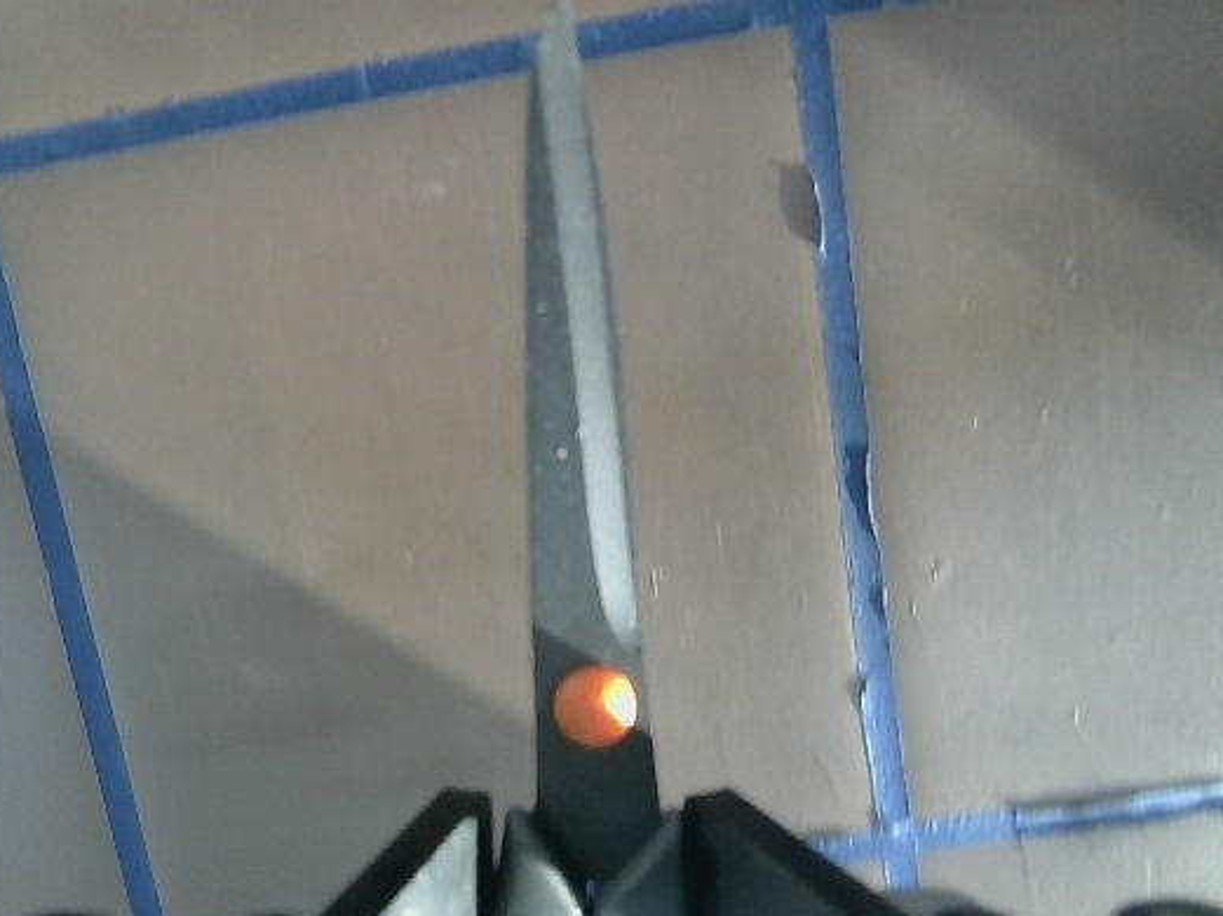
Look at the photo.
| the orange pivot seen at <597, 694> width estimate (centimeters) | 1.0 |
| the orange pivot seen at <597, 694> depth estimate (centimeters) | 14.0 |
